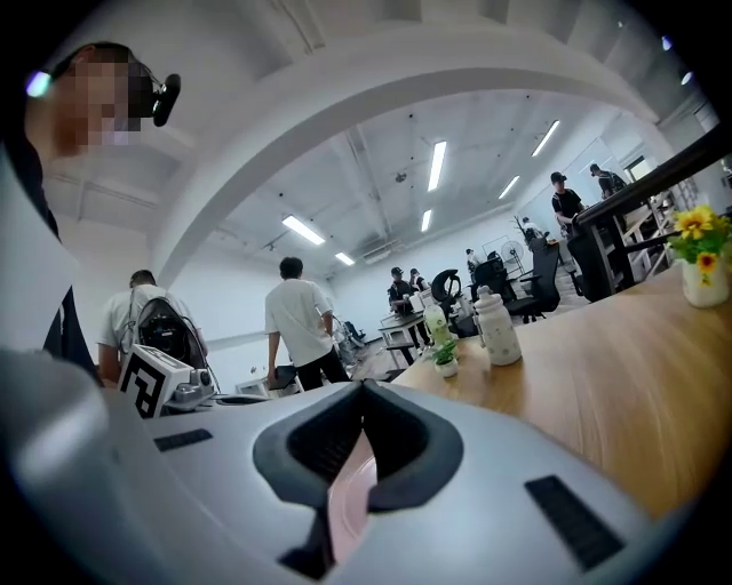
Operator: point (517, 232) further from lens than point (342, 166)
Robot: Yes
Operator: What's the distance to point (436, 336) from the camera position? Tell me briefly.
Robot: 0.51 m.
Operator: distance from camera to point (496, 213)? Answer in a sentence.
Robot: Its depth is about 4.82 m.
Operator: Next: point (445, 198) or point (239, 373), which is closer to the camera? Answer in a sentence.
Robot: Point (239, 373) sits closer.
